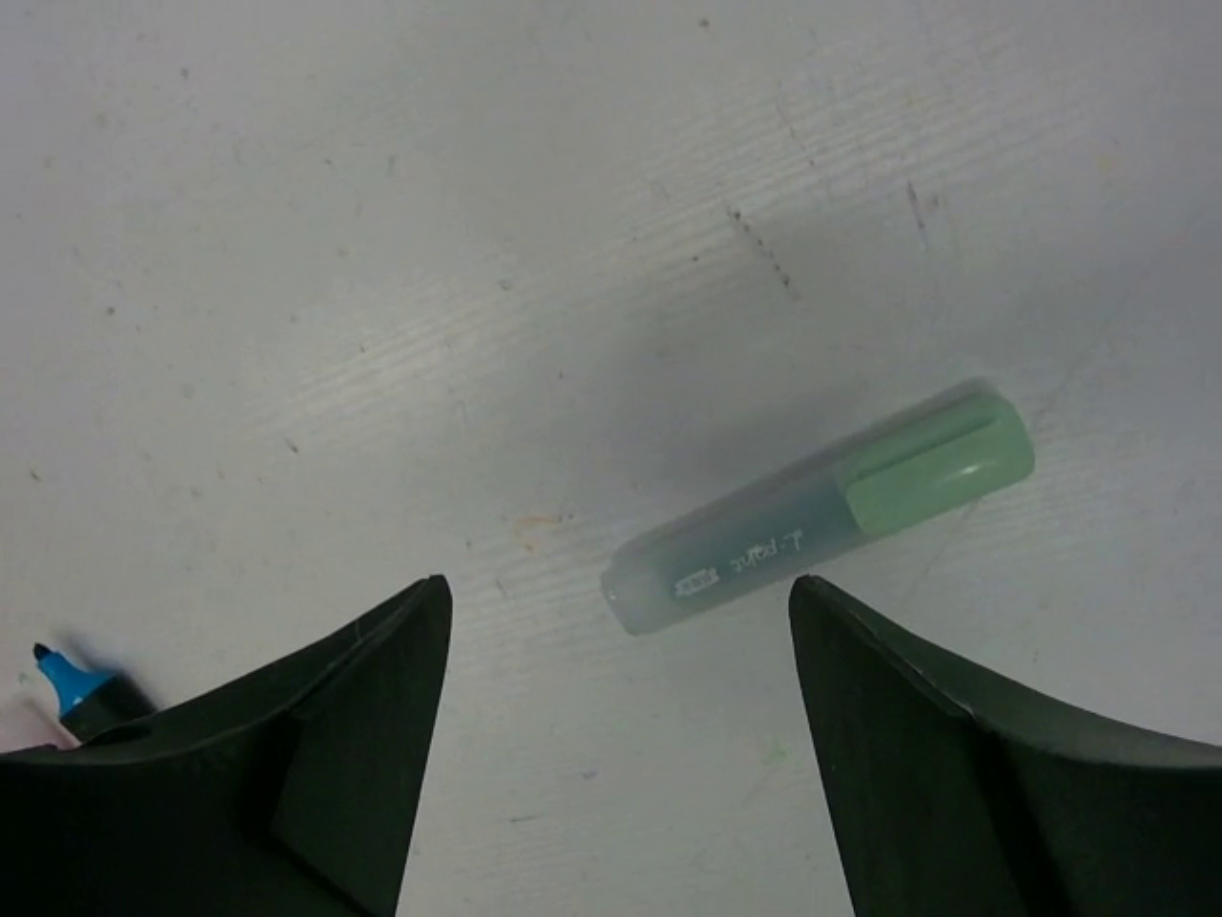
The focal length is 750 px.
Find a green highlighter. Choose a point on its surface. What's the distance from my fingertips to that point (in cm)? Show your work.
Where the fingertips would meet: at (619, 560), depth ~ 14.9 cm
Green highlighter: at (821, 512), depth ~ 19.7 cm
Ahead = object depth - fingertip depth = 19.7 - 14.9 = 4.8 cm
Right of the fingertips ~ 5.3 cm
Down from the fingertips ~ -0.7 cm
Distance = sqrt(ahead**2 + right**2 + down**2) = sqrt(4.8**2 + 5.3**2 + (-0.7)**2) = 7.2 cm
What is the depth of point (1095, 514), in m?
0.19
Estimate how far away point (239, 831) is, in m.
0.07
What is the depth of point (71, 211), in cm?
23.2
